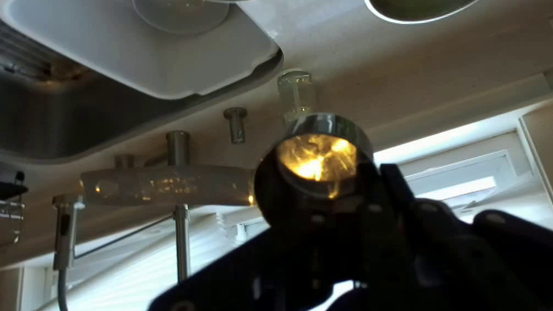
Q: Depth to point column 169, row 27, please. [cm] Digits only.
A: 79.8
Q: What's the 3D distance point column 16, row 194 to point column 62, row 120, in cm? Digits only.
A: 30.6
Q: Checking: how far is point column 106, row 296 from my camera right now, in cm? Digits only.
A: 116.5
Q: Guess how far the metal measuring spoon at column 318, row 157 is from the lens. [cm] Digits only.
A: 17.4
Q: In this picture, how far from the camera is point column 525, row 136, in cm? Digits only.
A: 70.8
